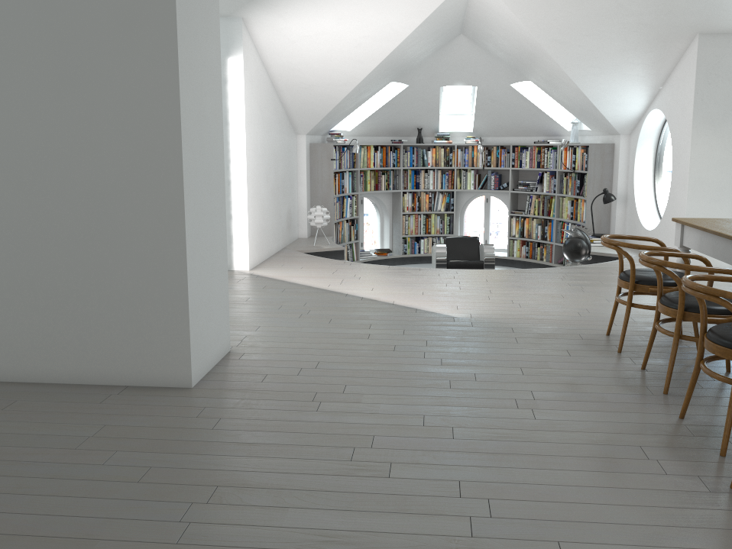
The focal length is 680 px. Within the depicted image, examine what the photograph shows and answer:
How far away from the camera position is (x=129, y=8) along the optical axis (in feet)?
11.2

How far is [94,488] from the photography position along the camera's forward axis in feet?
8.84

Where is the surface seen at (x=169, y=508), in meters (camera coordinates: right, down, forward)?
(-0.73, 0.86, 2.54)

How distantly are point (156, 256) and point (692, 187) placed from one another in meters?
5.69

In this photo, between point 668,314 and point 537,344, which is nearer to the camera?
point 668,314

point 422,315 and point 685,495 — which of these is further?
point 422,315

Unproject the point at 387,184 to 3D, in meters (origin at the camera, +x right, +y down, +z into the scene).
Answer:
(0.36, -1.51, 11.27)

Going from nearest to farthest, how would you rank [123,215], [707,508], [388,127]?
[707,508], [123,215], [388,127]

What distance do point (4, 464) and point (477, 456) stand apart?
6.56ft

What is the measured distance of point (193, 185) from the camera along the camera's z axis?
3.72 m

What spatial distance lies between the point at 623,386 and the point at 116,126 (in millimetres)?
3092

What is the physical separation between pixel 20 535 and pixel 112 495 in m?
0.34

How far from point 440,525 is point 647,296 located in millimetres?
4283

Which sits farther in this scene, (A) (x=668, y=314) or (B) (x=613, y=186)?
(B) (x=613, y=186)

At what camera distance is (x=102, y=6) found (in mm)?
3442

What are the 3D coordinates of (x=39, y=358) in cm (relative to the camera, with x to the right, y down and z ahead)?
(-183, 47, 385)

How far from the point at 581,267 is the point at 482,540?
5.56 meters

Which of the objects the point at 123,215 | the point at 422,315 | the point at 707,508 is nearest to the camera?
the point at 707,508

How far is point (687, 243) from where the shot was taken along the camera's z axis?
4803 millimetres

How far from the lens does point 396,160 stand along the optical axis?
11.3m

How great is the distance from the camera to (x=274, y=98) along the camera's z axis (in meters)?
8.21

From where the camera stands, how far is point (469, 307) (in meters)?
5.62

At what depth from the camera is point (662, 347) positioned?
451cm
